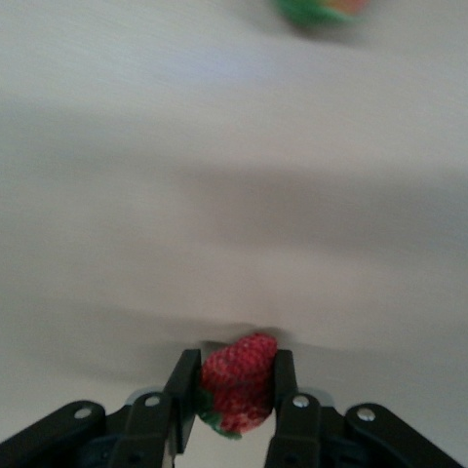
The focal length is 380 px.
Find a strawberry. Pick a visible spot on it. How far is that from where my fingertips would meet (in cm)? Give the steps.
Where the fingertips would meet: at (238, 372), depth ≈ 16.4 cm
Strawberry: at (234, 392), depth ≈ 13.4 cm
Ahead = object depth - fingertip depth = 13.4 - 16.4 = -3.0 cm
Right of the fingertips ≈ 0.0 cm
Down from the fingertips ≈ -0.4 cm
Total distance = sqrt(ahead^2 + right^2 + down^2) = sqrt((-3.0)^2 + 0.0^2 + (-0.4)^2) = 3.0 cm
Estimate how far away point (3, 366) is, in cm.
16.8
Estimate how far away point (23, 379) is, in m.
0.170
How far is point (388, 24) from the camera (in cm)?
12.3
